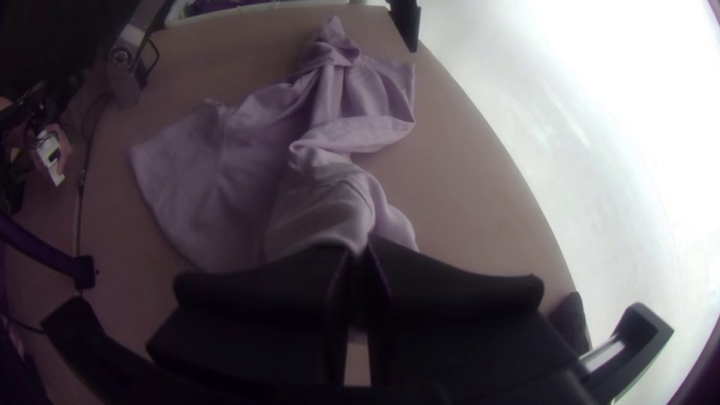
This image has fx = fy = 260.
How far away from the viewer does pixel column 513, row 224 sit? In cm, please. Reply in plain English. That's 35.9 cm.
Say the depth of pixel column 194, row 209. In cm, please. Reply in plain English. It's 27.1 cm away.
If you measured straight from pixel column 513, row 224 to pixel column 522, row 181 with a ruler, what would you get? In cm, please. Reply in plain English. Roughly 10.2 cm in a straight line.
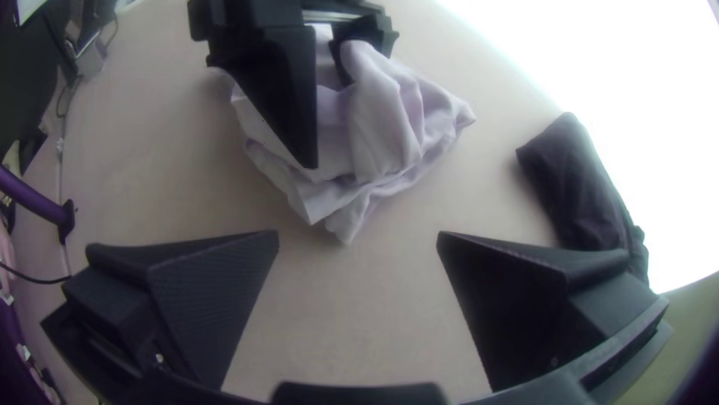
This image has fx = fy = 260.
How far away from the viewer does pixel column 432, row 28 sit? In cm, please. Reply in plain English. That's 37.0 cm.
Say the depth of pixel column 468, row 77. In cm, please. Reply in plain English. It's 32.3 cm away.
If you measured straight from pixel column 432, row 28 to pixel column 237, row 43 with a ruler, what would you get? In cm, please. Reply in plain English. Roughly 37.2 cm in a straight line.
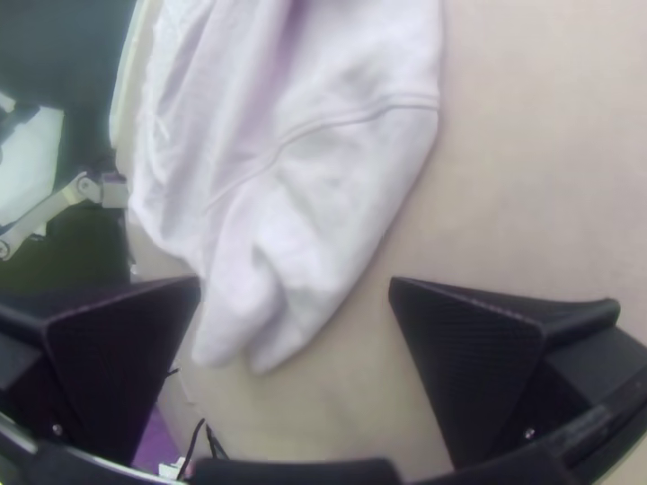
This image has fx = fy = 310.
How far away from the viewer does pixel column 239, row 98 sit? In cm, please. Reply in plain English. That's 15.6 cm.
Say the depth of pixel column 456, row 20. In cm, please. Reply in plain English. It's 8.6 cm away.
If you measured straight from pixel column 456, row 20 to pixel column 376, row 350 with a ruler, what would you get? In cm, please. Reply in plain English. Roughly 14.1 cm in a straight line.
